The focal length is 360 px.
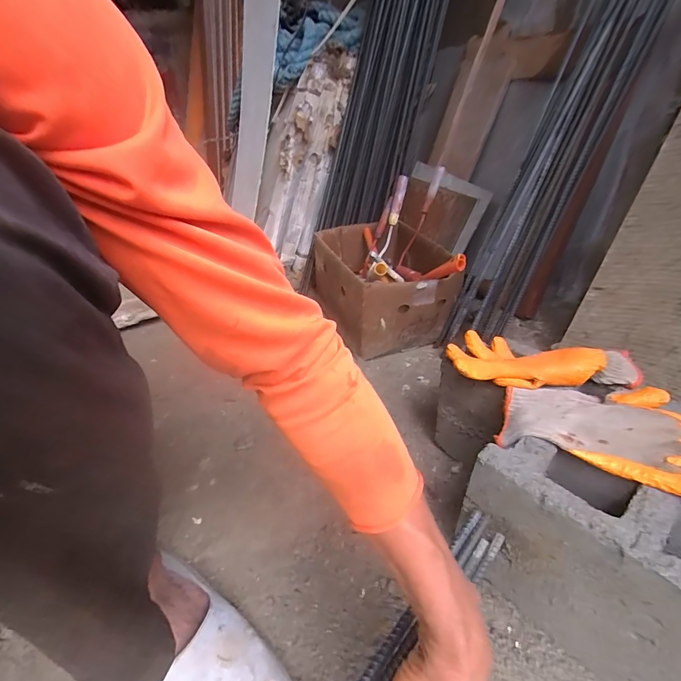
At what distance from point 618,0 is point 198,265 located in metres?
0.794

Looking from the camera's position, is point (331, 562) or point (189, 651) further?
point (331, 562)

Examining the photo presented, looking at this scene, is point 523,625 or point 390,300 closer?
point 523,625

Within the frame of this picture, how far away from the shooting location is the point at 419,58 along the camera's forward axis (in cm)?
95.2

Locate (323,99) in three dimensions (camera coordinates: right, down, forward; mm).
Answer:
(-42, -610, 924)

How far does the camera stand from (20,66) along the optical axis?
10.3 cm

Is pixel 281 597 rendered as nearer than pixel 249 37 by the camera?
Yes

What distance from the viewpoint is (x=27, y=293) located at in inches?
4.18

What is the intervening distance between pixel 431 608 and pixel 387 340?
0.571 metres

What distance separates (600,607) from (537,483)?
124 millimetres

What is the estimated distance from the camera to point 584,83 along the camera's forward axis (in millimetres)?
608

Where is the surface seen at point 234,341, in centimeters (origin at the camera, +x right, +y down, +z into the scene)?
(-6.4, 0.1, 22.0)

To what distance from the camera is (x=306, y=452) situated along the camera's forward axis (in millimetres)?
282

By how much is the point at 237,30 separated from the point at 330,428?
74.08 inches

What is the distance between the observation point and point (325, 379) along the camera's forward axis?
0.856 ft

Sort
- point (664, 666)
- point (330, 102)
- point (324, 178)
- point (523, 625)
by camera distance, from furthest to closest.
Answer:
point (324, 178) > point (330, 102) > point (523, 625) > point (664, 666)

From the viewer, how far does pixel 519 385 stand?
0.464m

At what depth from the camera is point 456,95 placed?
909 mm

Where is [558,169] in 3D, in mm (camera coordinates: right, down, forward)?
(392, -307, 656)

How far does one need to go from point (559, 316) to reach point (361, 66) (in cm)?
84.7

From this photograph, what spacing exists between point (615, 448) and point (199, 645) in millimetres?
468

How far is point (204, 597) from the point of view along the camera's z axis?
0.411 m

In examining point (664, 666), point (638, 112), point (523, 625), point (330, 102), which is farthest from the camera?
point (330, 102)
